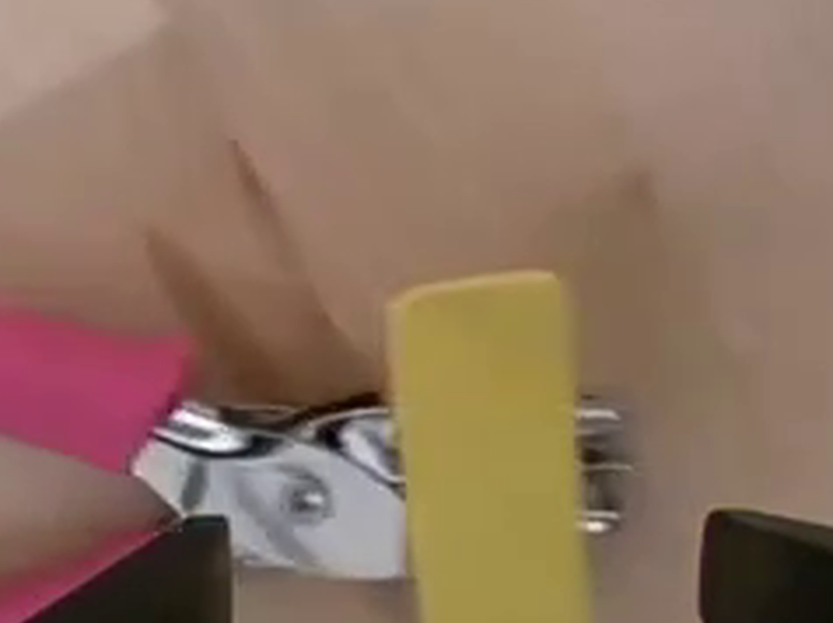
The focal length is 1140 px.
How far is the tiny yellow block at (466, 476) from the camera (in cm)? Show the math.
Real span ≈ 2.1 cm
Opposite edges: (406, 481), (577, 468)
Apparent span = √((577 − 406)² + (481 − 468)²) = 171 px
Depth = focal length × real span ÷ apparent span = 1140 × 2.1 ÷ 171 = 14.0 cm
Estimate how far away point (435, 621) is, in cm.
14.1
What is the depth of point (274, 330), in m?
0.157
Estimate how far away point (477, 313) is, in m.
0.134
